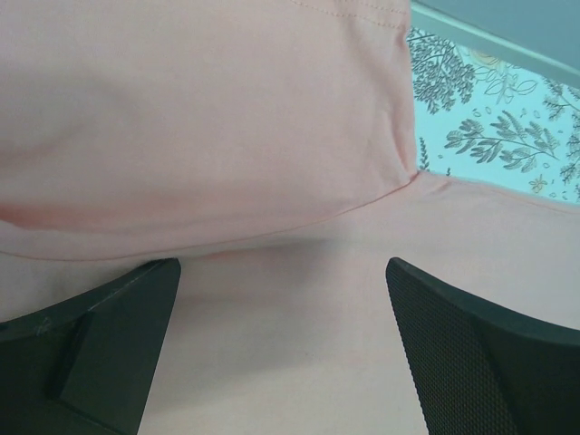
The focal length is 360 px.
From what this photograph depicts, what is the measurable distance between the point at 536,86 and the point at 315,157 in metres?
0.174

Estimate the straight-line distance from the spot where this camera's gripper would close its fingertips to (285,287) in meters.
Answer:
0.030

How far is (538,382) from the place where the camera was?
6.0cm

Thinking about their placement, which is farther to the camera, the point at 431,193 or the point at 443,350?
the point at 431,193

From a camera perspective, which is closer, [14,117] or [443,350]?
[443,350]

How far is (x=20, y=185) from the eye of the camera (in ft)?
0.417

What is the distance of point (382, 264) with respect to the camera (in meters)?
0.198

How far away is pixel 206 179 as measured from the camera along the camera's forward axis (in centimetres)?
15.4

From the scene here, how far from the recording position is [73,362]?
77 mm

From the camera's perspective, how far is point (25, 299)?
132 mm

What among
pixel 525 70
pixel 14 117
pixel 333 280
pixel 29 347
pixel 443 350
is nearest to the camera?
pixel 29 347

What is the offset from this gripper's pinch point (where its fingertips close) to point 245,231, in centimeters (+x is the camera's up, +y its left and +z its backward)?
(1.3, 1.6, -1.3)

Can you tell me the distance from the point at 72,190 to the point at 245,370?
11.1 cm

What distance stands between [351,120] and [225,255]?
0.300 ft

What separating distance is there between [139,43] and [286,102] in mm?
66

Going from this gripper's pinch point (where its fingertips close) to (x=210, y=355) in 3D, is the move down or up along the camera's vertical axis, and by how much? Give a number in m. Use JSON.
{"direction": "down", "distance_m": 0.044}

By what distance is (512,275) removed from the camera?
0.245 metres

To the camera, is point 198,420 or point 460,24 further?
point 460,24

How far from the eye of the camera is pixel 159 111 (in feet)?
0.470

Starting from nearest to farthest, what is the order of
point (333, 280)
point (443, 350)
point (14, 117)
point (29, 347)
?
point (29, 347) < point (443, 350) < point (14, 117) < point (333, 280)

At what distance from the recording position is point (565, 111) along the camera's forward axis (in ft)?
0.819

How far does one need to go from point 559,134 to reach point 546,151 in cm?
1.9

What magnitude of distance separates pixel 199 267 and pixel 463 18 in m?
0.202

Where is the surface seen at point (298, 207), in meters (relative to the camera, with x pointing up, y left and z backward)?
(0.007, -0.008, -0.173)

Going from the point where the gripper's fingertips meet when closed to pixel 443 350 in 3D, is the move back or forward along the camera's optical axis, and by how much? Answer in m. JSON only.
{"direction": "back", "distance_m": 0.053}

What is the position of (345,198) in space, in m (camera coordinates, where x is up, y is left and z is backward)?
(0.011, -0.032, -0.183)

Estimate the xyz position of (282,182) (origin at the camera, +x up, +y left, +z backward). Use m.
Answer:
(0.018, 0.000, -0.168)
